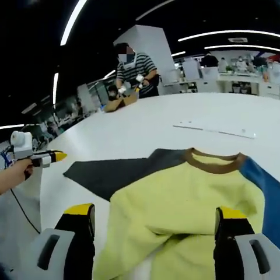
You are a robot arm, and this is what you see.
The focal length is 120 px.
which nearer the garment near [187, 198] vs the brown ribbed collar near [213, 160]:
garment
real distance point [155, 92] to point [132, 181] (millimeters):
1436
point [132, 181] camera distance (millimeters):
268
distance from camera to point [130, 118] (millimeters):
759
